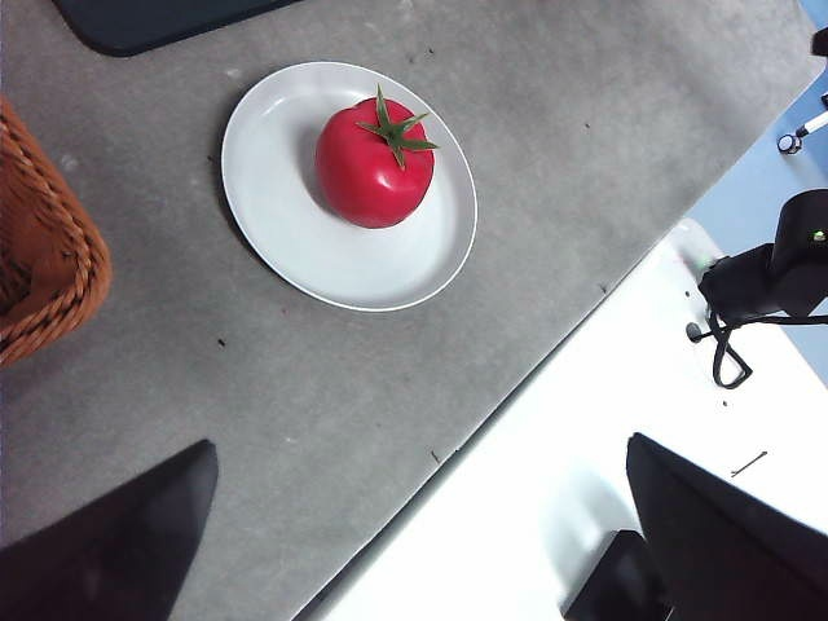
1. Shift the hand to face the tomato: how much over and up or down?
31 millimetres to the left and 29 millimetres up, then it's aligned.
2. Depth reading at the wicker basket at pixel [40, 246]?
It's 294 millimetres away.
3. Is the white plate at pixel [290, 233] still farther away than 600 millimetres along the line the tool tip is pointing?
Nope
4. What depth does the camera see the tomato at?
Estimated at 363 millimetres.
5. Do I correct left or right to get aligned with the wicker basket?
The wicker basket? left.
